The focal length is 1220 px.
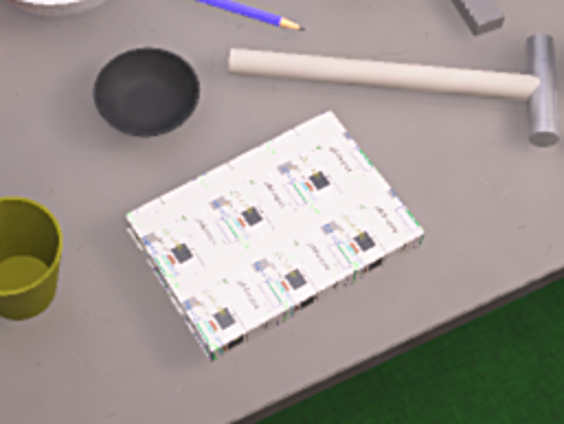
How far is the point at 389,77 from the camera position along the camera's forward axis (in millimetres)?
1142

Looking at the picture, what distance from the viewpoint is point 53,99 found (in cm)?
113.9

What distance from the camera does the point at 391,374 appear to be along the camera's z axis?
5.947 ft

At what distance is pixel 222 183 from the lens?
1.075m

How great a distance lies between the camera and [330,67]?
1142 millimetres

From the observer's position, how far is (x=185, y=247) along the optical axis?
1.043 meters

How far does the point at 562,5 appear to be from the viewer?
4.006ft

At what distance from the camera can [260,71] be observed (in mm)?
1144
